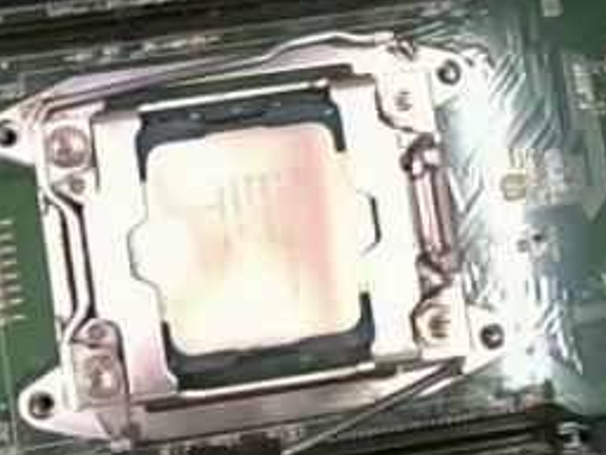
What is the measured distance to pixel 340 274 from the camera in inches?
7.58

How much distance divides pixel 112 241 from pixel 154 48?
41 millimetres

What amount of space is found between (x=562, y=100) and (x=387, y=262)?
53 millimetres

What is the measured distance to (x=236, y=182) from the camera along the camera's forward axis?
18.8 centimetres

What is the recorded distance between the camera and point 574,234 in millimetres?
209

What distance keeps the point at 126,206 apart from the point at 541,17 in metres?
0.10

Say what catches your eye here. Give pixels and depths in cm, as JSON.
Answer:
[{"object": "thin metal lever", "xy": [430, 225], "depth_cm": 19.7}, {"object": "cpu cover", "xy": [112, 251], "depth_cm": 18.6}]

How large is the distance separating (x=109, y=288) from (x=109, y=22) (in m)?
0.06

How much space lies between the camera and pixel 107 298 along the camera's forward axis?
7.34 inches

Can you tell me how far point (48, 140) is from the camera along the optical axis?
0.605 feet

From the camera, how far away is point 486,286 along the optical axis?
20.5cm

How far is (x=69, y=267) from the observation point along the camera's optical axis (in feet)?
0.61

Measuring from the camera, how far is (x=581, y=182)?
0.686 feet

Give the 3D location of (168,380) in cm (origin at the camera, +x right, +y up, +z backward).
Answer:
(-2.7, -3.0, -18.9)

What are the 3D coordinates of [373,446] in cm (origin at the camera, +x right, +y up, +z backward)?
(1.4, -4.4, -20.0)
